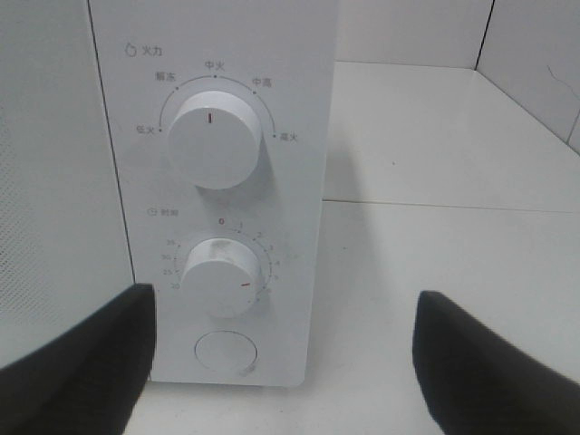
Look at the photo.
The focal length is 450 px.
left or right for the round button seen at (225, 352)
left
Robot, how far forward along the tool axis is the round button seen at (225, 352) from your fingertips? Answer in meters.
0.111 meters
